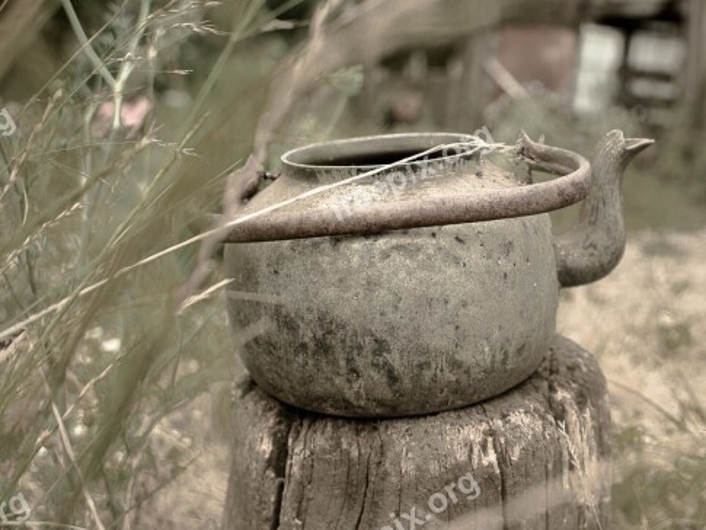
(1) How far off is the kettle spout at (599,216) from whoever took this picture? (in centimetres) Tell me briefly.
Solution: The range from the camera to the kettle spout at (599,216) is 62.9 cm.
